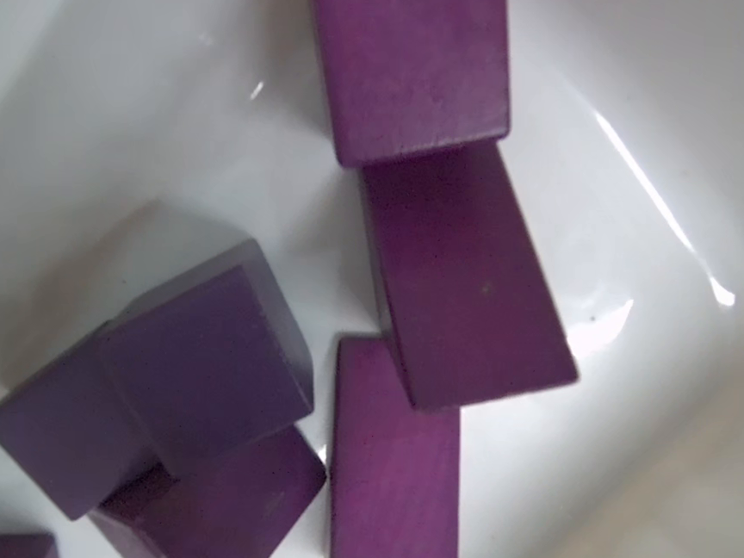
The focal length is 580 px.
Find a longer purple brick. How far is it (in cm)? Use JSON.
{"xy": [481, 345], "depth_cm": 10.2}
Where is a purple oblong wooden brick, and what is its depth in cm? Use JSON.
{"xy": [395, 481], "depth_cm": 12.8}
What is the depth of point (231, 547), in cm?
12.4
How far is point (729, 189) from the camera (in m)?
0.121
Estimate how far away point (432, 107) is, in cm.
9.3
